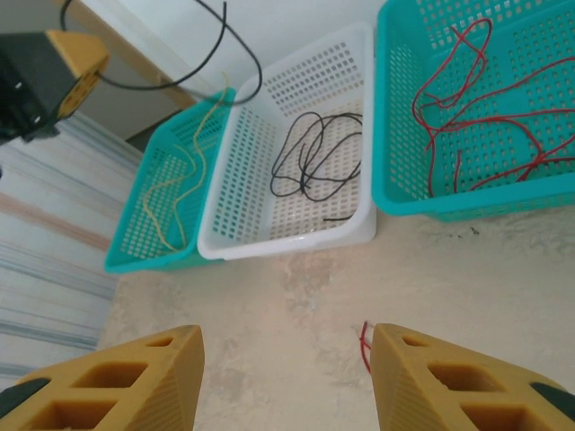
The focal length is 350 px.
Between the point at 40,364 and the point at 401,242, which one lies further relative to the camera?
the point at 40,364

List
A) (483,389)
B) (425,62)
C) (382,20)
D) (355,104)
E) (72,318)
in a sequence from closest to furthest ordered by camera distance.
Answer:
(483,389)
(382,20)
(425,62)
(355,104)
(72,318)

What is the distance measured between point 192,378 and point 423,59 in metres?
0.563

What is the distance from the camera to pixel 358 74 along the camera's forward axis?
0.566 m

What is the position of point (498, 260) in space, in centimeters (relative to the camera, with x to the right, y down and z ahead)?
(21.9, 4.9, 36.1)

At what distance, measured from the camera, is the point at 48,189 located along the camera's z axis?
79.1 cm

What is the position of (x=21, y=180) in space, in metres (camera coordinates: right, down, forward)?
(-0.567, -0.070, 0.752)

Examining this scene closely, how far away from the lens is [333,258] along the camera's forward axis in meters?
0.484

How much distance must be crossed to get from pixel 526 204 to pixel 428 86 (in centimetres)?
24.7

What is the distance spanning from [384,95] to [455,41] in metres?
0.193

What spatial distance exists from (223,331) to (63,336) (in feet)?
1.466

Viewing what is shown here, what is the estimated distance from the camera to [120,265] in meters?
0.610

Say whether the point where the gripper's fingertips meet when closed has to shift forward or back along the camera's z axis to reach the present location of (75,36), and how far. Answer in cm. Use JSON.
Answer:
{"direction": "forward", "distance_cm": 16.8}

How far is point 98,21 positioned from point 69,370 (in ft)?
2.698

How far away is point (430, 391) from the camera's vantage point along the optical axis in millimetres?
61

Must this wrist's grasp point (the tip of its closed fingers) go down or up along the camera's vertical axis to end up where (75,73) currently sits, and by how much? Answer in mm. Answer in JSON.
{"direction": "up", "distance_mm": 137}

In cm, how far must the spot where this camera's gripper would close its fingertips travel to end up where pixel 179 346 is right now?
2.9

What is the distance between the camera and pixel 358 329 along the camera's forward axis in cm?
41.8

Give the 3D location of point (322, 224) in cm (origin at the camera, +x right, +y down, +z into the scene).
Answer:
(5.4, 1.7, 51.1)

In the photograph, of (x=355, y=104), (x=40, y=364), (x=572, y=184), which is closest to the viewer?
(x=572, y=184)

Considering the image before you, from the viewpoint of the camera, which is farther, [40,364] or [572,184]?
[40,364]

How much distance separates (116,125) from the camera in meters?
3.349

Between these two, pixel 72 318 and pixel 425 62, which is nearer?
pixel 425 62

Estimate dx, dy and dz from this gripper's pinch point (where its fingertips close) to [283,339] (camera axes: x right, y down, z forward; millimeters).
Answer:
(-3, 136, 380)

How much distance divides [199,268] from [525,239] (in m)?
0.505

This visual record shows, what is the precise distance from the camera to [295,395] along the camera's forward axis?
1.406ft

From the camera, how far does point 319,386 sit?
0.415 meters
